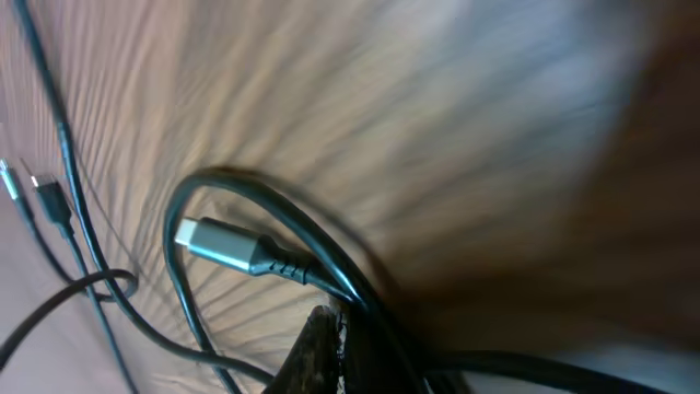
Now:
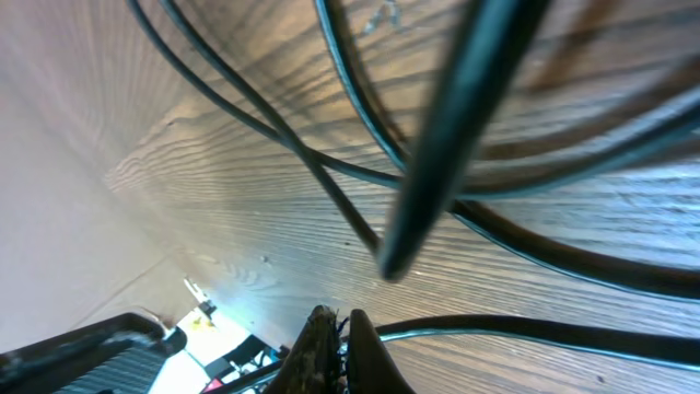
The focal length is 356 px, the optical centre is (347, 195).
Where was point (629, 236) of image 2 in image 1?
out of view
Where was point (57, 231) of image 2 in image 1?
out of view
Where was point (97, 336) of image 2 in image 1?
moved
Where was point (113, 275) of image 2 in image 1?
out of view
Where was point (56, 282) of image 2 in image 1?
out of view
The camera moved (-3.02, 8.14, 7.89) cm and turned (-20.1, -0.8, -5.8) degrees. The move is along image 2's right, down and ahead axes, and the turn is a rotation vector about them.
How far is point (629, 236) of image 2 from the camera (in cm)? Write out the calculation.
Same point in image 1: out of view, so can't triangulate
Estimated depth: about 8.5 cm
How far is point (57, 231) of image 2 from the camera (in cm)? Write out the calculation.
Same point in image 1: out of view, so can't triangulate
Estimated depth: about 72.8 cm
